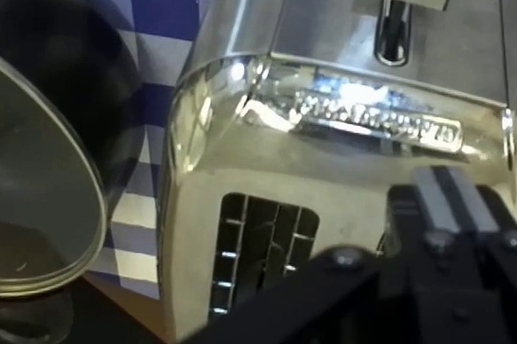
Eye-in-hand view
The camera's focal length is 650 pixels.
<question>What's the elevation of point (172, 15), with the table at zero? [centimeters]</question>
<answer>Approximately 0.0 cm</answer>
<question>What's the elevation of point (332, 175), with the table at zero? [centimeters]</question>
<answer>Approximately 19.3 cm</answer>
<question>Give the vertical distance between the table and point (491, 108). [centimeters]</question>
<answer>Approximately 16.8 cm</answer>
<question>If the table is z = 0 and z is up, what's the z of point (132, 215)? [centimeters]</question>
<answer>Approximately 0.0 cm</answer>
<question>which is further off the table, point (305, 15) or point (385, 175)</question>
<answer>Point (385, 175)</answer>
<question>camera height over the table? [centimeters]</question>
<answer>Approximately 34.7 cm</answer>
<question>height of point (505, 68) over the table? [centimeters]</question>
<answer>Approximately 14.9 cm</answer>
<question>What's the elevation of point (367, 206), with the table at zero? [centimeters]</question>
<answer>Approximately 19.5 cm</answer>
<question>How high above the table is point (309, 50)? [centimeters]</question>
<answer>Approximately 16.5 cm</answer>
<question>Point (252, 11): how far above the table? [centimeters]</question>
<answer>Approximately 14.4 cm</answer>
